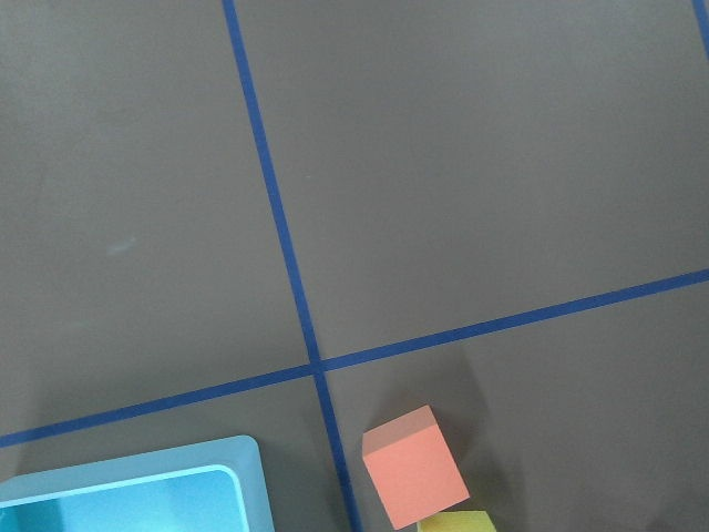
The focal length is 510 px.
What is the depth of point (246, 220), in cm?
44.2
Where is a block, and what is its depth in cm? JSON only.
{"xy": [414, 473], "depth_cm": 37.6}
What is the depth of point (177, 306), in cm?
44.2
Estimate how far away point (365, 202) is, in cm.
44.1
